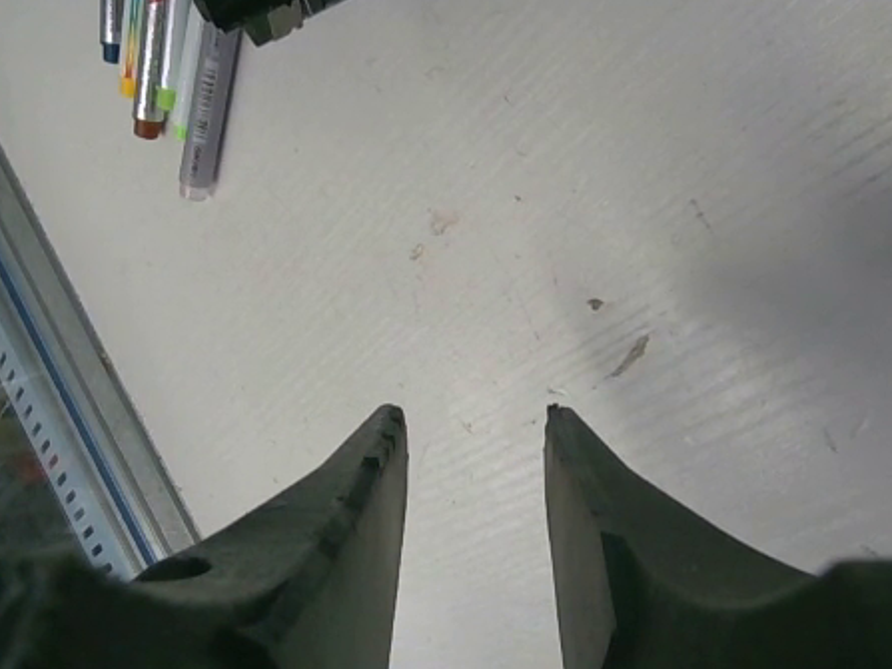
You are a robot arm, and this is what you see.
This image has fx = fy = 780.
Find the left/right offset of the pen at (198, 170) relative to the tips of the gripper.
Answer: 3.9 inches to the left
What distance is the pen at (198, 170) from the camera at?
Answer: approximately 10.7 inches
